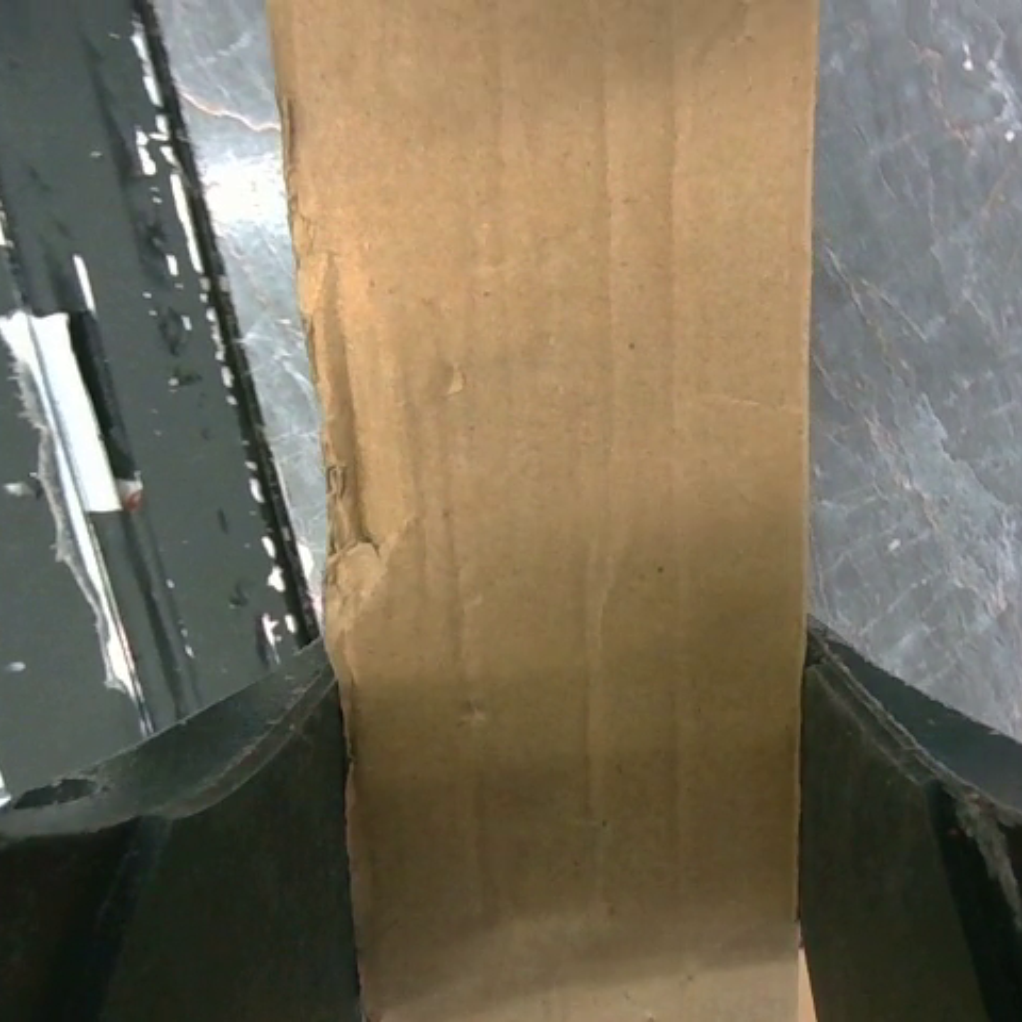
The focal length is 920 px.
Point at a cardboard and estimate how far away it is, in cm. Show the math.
Location: (550, 147)
Edges: (331, 510), (803, 510)
Size in the image = 803 - 331 = 472 px
Actual size ≈ 5.6 cm
Depth = focal length × actual size / size in the image = 920 × 5.6 / 472 = 10.9 cm
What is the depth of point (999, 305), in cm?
36.1
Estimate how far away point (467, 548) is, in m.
0.11
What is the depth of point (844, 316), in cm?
35.3
